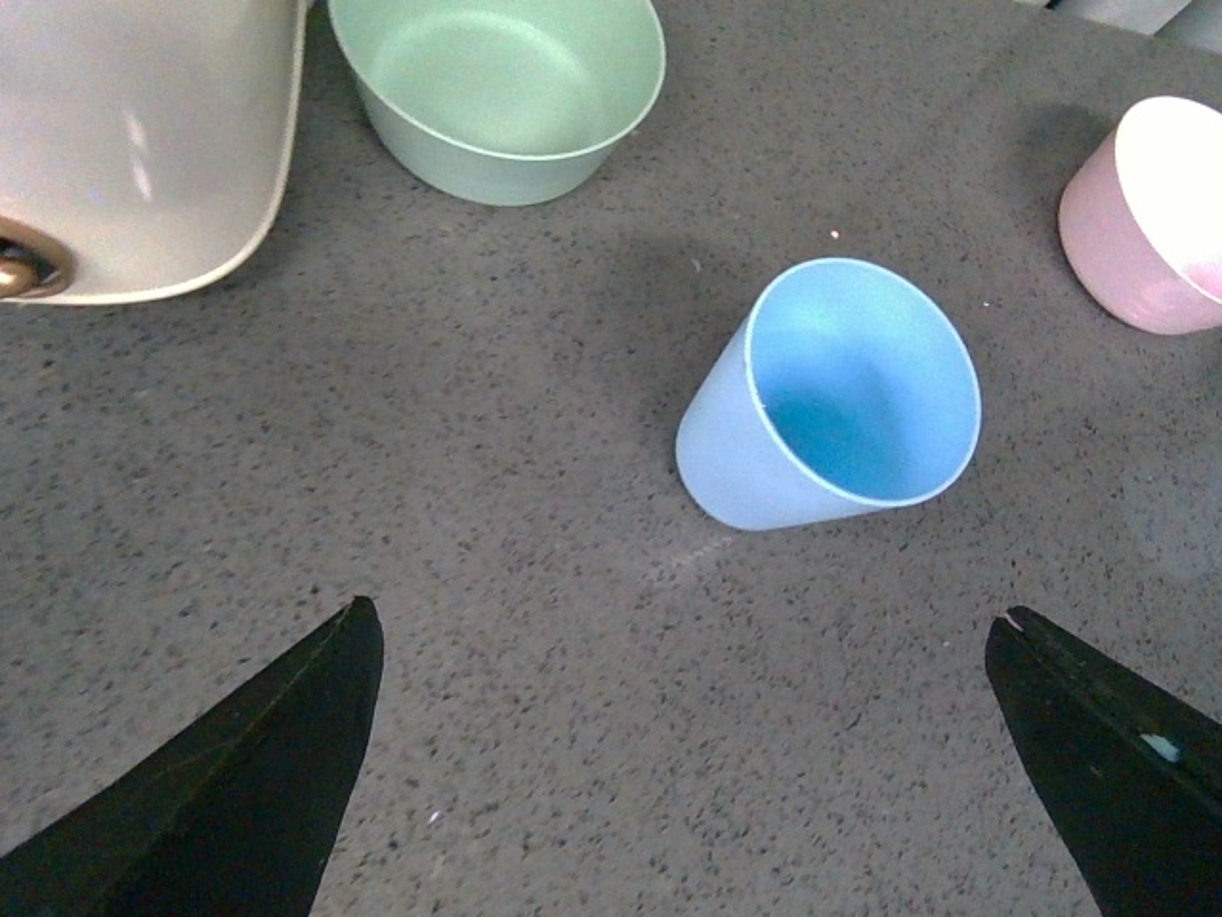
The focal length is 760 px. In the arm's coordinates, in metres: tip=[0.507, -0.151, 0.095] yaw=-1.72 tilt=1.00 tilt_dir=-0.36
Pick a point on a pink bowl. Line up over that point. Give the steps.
Pink bowl: pixel (1127, 266)
Where the gripper would land: (473, 739)
Error right in the image ~ 0.271 m
Error up in the image ~ 0.213 m
Image right, in the arm's axes = (cos(yaw), sin(yaw)) = (cos(-1.72), sin(-1.72)) = (-0.149, -0.989)
Image up, in the arm's axes = (-sin(yaw), cos(yaw)) = (0.989, -0.149)
Move = error right * image right + error up * image up = 0.271 * (-0.149, -0.989) + 0.213 * (0.989, -0.149) = (0.170, -0.300) m
New position = tip + move = (0.507, -0.151) + (0.170, -0.300) = (0.677, -0.451) m
Length of the move = sqrt(0.170**2 + (-0.300)**2) = 0.345 m
Already lined up (within 0.02 m)? 0.345 >= 0.02, so no
